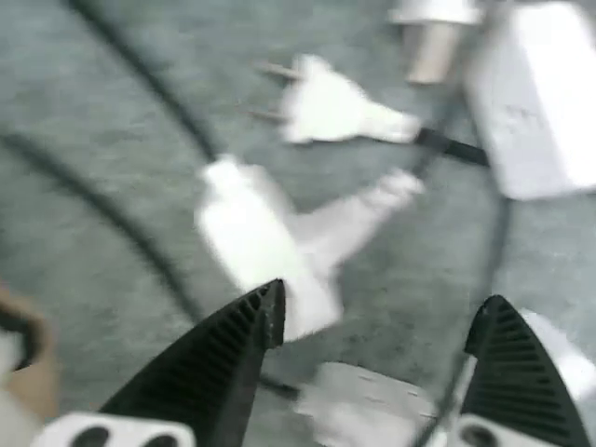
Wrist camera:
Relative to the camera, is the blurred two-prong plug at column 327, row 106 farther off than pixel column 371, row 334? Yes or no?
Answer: no
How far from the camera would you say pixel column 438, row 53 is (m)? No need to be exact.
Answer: around 0.12 meters
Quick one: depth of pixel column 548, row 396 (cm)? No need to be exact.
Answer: around 8 centimeters
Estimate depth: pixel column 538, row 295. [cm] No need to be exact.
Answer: around 17 centimeters
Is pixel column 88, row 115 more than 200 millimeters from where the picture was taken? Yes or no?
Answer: no
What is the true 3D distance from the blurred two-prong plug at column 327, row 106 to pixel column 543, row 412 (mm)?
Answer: around 91 millimeters
